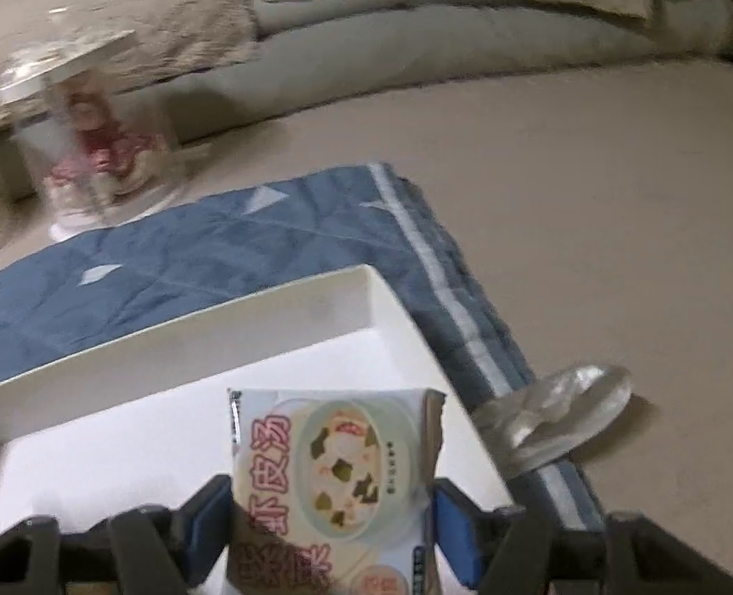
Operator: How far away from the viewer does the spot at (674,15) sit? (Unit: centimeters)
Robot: 79.6cm
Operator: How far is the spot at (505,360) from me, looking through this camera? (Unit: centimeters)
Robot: 33.3cm
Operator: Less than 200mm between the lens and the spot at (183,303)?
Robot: no
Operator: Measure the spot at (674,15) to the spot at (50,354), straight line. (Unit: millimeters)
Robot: 1164mm
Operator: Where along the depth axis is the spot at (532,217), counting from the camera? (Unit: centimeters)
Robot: 47.0cm
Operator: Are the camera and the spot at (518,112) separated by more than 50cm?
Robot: yes
